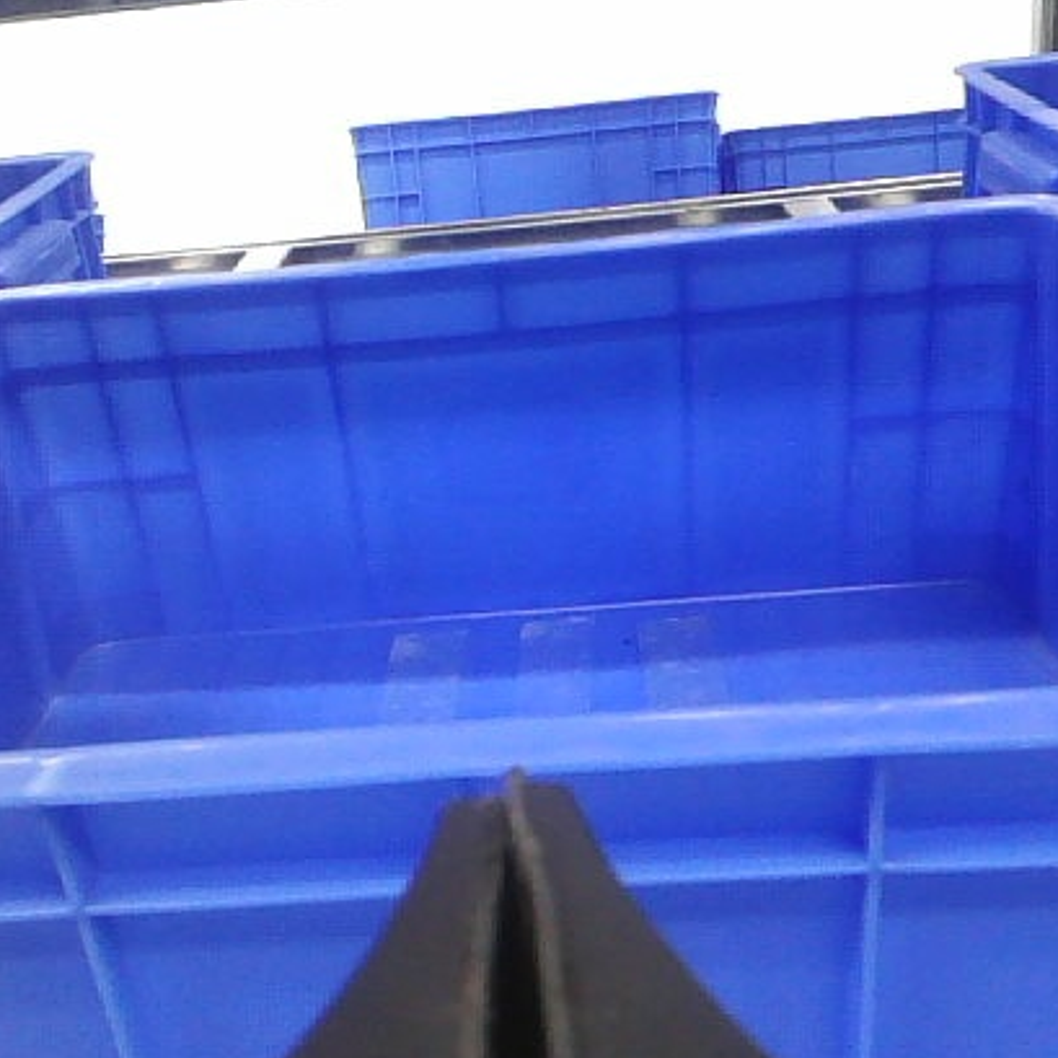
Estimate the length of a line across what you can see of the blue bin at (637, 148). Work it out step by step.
Real size ≈ 40.3 cm
Edge pixels: (360, 178), (717, 142)
Apparent size = sqrt((717 - 360)^2 + (178 - 142)^2) = 359 px
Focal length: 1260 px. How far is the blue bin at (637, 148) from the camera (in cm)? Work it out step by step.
Depth = focal length * real size / apparent size = 1260 * 40.3 / 359 = 141.4 cm
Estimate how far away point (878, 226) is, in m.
0.468
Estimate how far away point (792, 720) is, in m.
0.204
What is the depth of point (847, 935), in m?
0.224
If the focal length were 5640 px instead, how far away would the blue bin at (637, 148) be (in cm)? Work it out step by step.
Depth = focal length * real size / apparent size = 5640 * 40.3 / 359 = 633.1 cm
